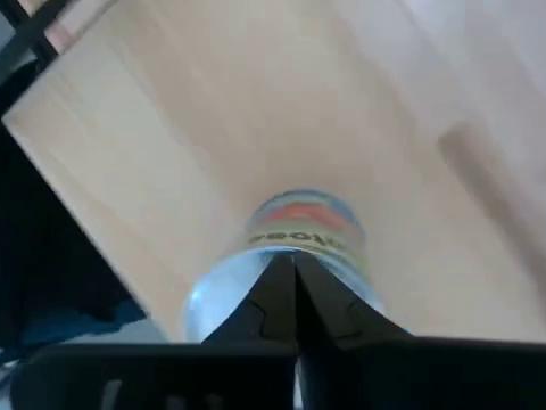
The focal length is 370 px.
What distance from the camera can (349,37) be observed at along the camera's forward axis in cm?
32.7

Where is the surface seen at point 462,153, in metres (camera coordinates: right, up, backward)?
(0.165, 0.045, -0.332)

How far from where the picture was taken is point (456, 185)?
1.110 ft

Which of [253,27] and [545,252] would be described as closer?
[253,27]

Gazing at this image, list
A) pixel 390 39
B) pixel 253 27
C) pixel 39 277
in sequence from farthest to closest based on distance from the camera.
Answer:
pixel 39 277 > pixel 390 39 > pixel 253 27

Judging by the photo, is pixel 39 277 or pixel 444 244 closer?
pixel 444 244

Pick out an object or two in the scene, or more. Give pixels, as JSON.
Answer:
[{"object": "orange-labelled can", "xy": [306, 232]}]

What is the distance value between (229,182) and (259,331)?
0.526 ft

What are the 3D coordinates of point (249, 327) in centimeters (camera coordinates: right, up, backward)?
(-0.4, -2.1, -6.4)

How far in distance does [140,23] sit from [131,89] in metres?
0.036

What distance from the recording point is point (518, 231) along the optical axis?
0.339 metres

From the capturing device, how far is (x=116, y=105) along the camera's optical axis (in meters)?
0.215

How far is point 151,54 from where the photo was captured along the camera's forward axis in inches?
8.09

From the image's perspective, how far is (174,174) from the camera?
0.717ft

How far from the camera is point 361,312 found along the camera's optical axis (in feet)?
0.229

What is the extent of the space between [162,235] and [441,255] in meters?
0.260

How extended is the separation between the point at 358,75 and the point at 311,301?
296mm

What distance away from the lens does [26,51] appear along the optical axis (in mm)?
189
